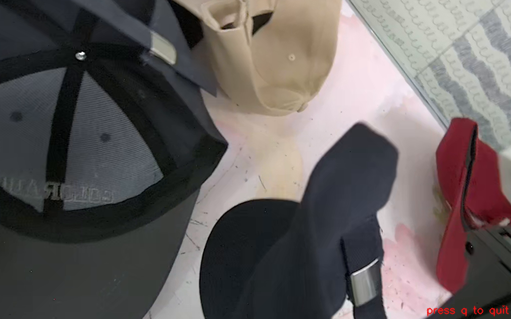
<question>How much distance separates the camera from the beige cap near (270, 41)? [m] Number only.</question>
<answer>0.415</answer>
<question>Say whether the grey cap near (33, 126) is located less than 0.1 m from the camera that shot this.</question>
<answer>no</answer>
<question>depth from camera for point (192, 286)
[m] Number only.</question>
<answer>0.307</answer>
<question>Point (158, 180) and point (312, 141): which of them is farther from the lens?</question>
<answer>point (312, 141)</answer>
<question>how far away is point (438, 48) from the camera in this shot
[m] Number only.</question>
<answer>0.579</answer>
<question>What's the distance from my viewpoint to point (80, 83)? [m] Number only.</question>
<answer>0.320</answer>
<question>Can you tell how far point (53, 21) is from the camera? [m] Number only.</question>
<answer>0.296</answer>
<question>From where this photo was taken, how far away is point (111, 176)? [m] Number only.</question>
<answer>0.316</answer>
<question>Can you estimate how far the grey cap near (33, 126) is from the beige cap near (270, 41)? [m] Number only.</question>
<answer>0.255</answer>
